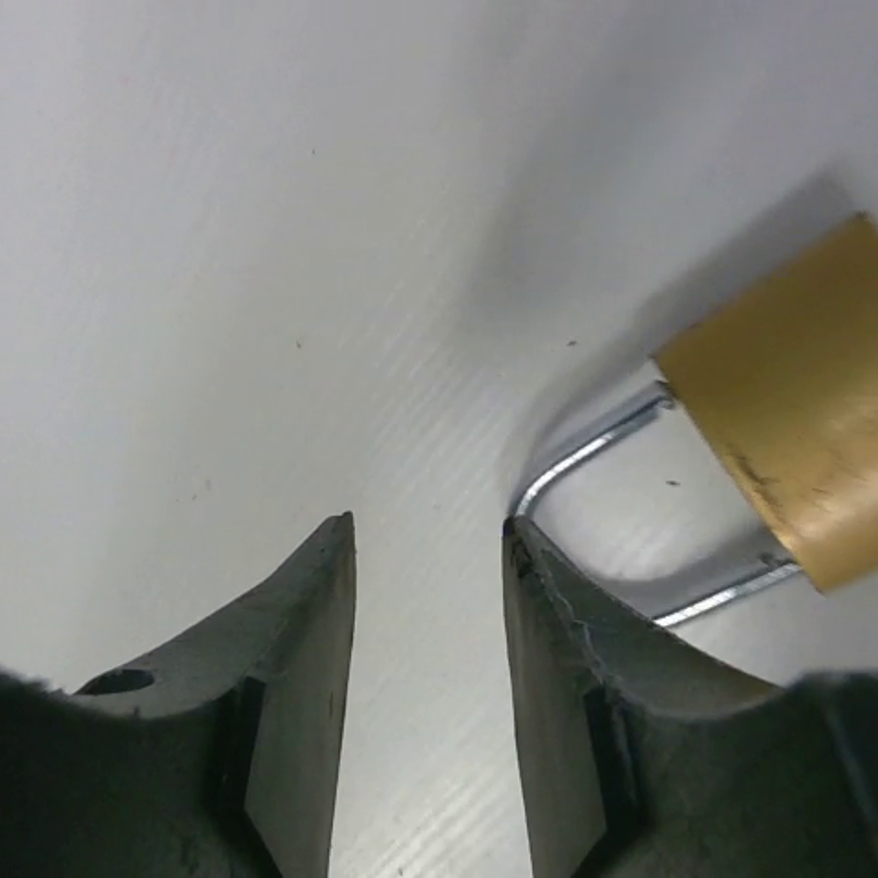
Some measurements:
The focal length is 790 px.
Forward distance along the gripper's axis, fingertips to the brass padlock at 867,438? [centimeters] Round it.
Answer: 2 centimeters
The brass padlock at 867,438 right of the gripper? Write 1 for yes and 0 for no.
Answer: 1
